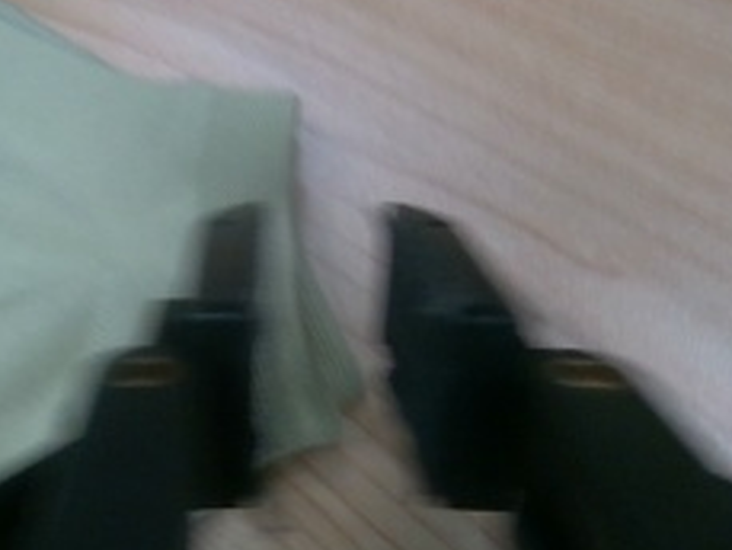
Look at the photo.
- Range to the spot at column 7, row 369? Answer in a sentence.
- The camera depth at the spot at column 7, row 369 is 4.8 inches.
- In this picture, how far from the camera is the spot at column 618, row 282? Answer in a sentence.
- The z-distance from the camera to the spot at column 618, row 282 is 5.9 inches.
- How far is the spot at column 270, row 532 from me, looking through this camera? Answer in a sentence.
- The picture puts the spot at column 270, row 532 at a depth of 5.2 inches.
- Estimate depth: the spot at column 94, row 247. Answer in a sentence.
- The spot at column 94, row 247 has a depth from the camera of 5.2 inches.
